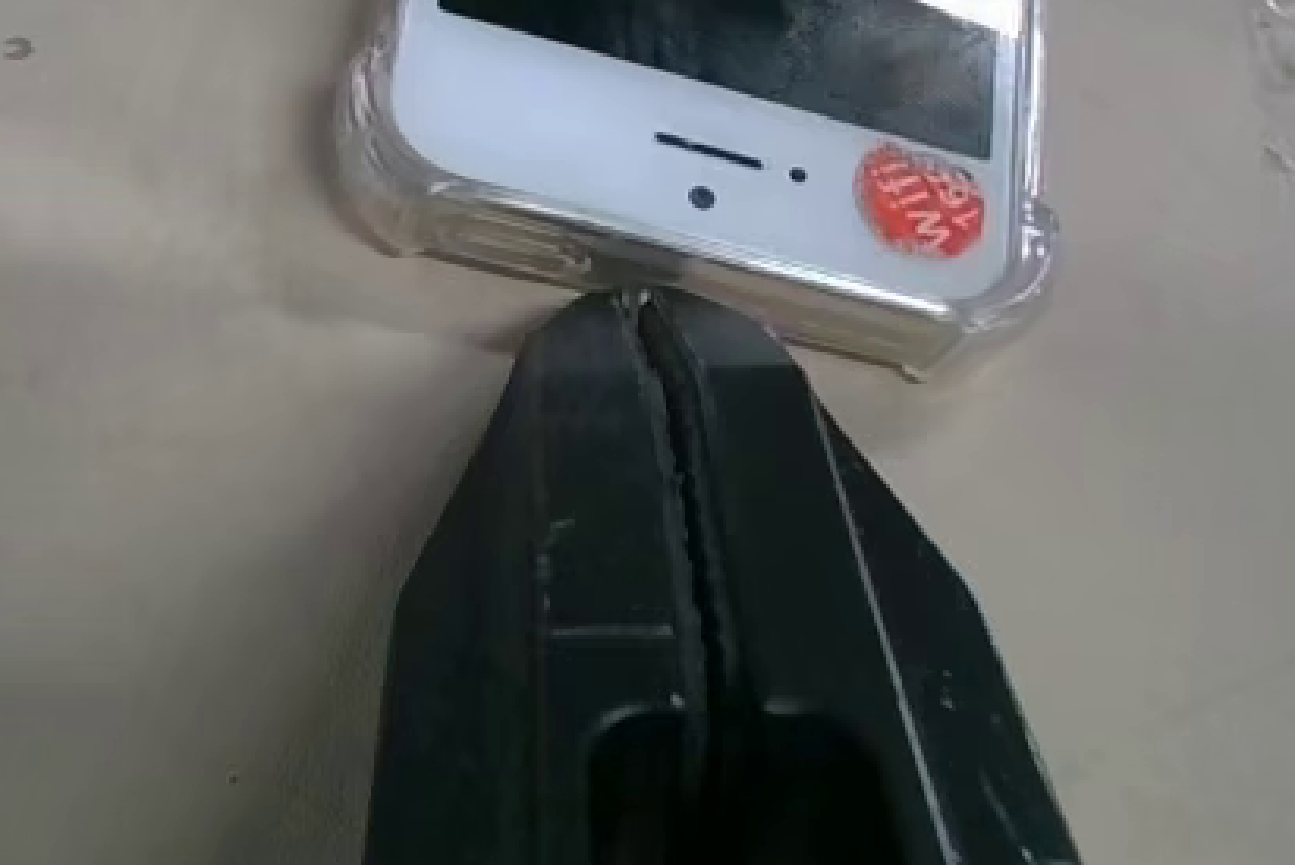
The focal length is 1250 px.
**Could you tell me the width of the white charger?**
White charger not visible

**What does the little red round sticker measure across?**
0.5 inches

